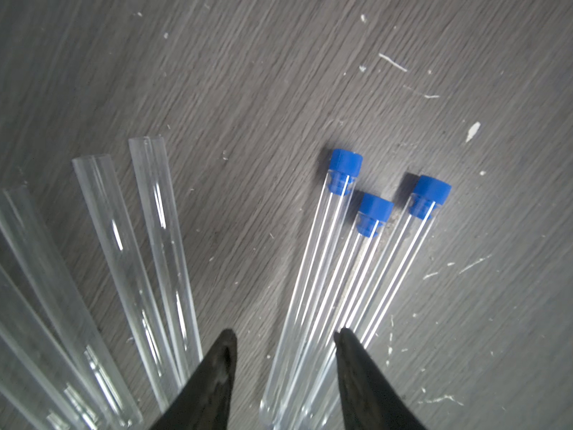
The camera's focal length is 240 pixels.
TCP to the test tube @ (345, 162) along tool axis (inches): 2.0
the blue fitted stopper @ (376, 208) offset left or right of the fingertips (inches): 2.0 right
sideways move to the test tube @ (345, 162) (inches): 1.3 right
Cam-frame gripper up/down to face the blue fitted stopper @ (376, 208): up
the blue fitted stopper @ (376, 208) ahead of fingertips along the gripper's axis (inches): 1.9
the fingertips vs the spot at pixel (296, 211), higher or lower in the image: lower
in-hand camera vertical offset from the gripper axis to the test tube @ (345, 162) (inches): 2.2 up
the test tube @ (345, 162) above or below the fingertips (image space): above
